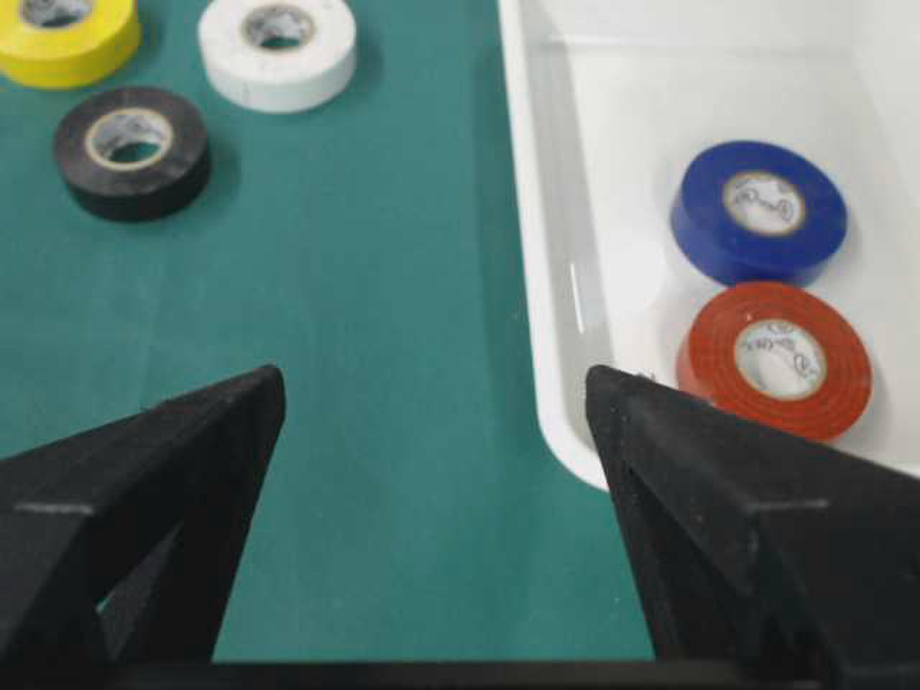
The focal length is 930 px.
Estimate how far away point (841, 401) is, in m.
0.358
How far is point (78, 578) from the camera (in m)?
0.087
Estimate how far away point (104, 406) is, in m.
0.359
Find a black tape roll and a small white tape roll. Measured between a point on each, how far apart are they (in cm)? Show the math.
Black tape roll: pixel (135, 118), depth ≈ 41.5 cm
Small white tape roll: pixel (279, 56), depth ≈ 43.9 cm
Difference across the image ≈ 6.9 cm
Depth difference = 43.9 − 41.5 = 2.4 cm
Straight-line distance = √(difference across the image² + depth difference²) = √(6.9² + 2.4²) = 7.3 cm
